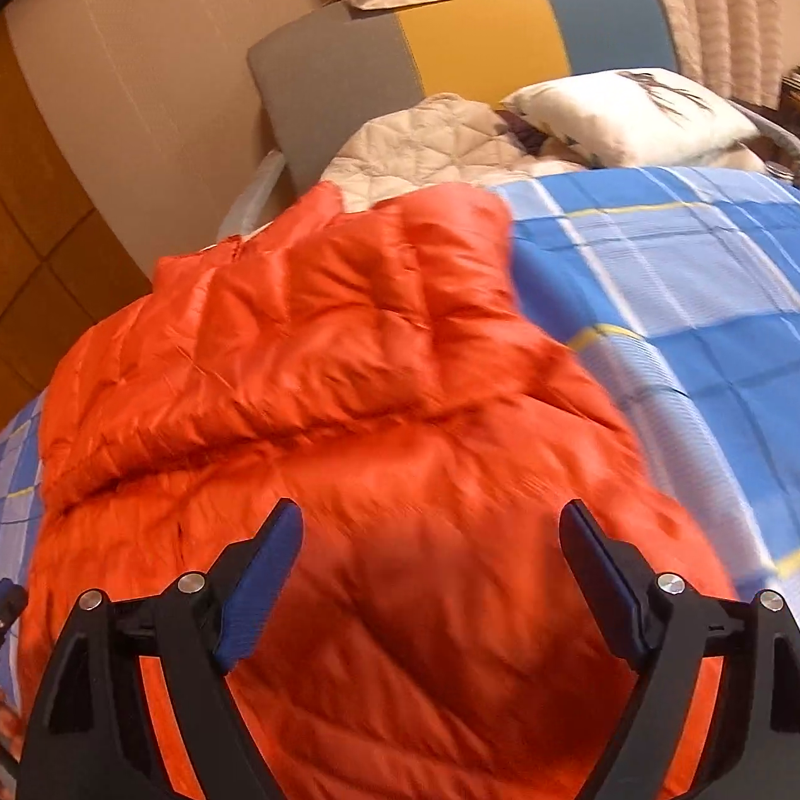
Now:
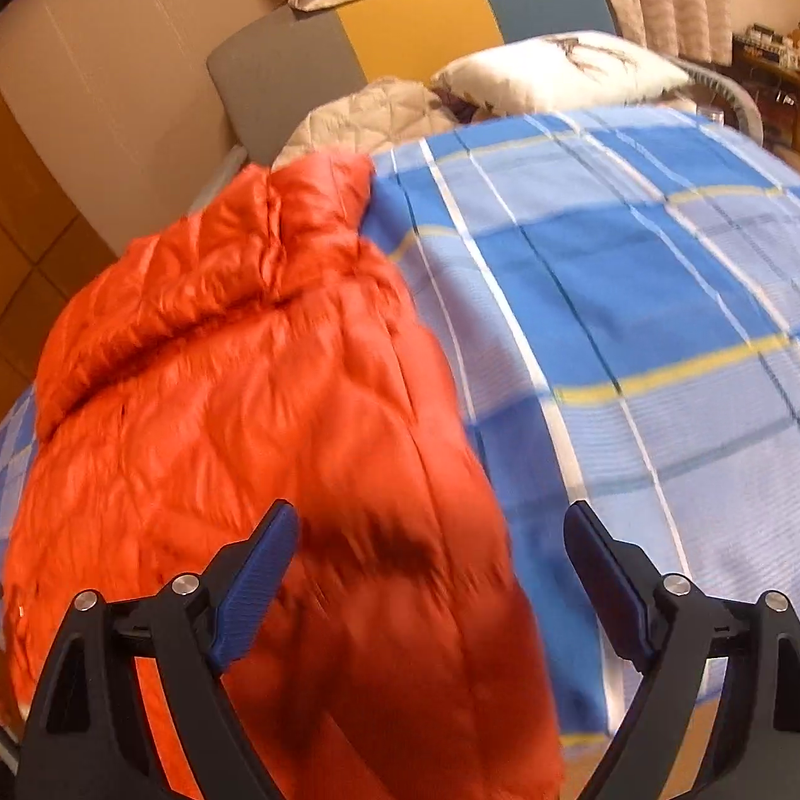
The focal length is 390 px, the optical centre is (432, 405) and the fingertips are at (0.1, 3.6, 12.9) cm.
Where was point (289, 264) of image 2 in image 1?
[446, 358]
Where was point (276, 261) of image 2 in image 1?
[430, 354]
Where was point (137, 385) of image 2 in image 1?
[197, 493]
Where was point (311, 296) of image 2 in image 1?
[506, 427]
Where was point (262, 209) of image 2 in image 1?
[398, 268]
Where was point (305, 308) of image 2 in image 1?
[504, 449]
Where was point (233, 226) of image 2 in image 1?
[353, 288]
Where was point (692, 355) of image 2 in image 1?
out of view
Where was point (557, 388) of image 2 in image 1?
[777, 564]
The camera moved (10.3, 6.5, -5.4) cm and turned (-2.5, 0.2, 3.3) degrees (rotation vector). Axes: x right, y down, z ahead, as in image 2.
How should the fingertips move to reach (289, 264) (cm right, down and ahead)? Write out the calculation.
Match in image 1: (446, 358)
Lens distortion: too large to triangulate
Depth by eye: about 23.8 cm
Right of the camera: about -9.6 cm
Down from the camera: about -9.5 cm
Offset = (right, down, depth) - fingertips = (-9.6, -9.5, 23.8) - (0.1, 3.6, 12.9) = (-9.7, -13.1, 10.9) cm
If I closed now, would that point be between the fingertips? no
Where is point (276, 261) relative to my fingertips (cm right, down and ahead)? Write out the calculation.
Match in image 1: (430, 354)
Lens distortion: too large to triangulate
Depth by eye: about 23.6 cm
Right of the camera: about -10.6 cm
Down from the camera: about -9.8 cm
Offset = (right, down, depth) - fingertips = (-10.6, -9.8, 23.6) - (0.1, 3.6, 12.9) = (-10.7, -13.4, 10.7) cm
If I closed now, would that point be between the fingertips? no
